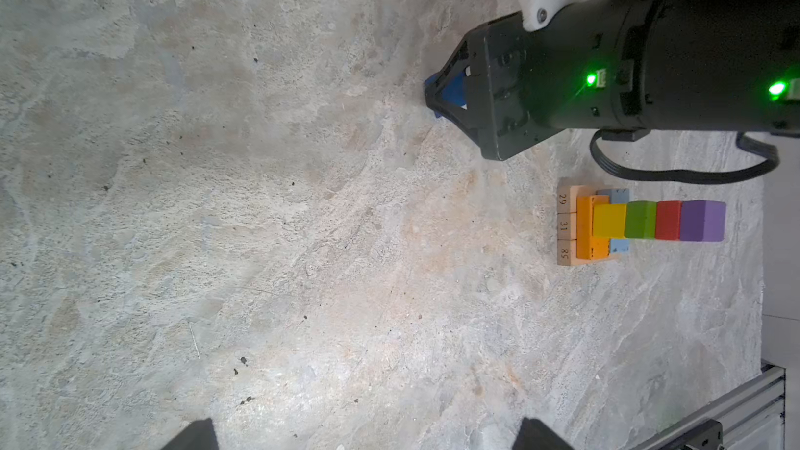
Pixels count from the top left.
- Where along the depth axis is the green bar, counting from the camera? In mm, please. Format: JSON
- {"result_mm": 292}
